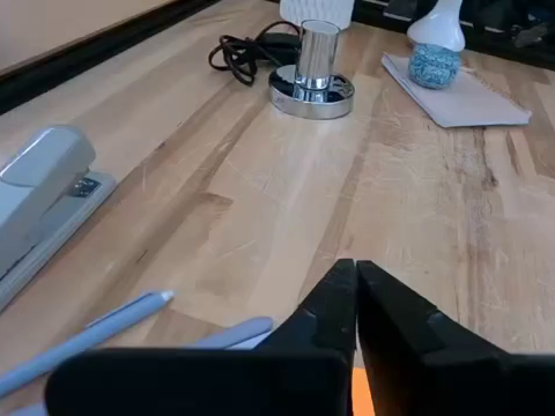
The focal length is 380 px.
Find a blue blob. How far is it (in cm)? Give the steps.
Pixel: (435, 64)
Opposite edges: (408, 59), (457, 74)
Size in the image = √((457 - 408)² + (74 - 59)²) = 51 px
True size ≈ 6.4 cm
Distance from the camera = focal length × true size / size in the image = 380 × 6.4 / 51 = 47.7 cm
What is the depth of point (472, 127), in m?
0.437
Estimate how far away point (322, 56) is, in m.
0.388
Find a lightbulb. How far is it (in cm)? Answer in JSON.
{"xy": [443, 19], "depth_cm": 47.6}
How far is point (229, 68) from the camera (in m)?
0.455
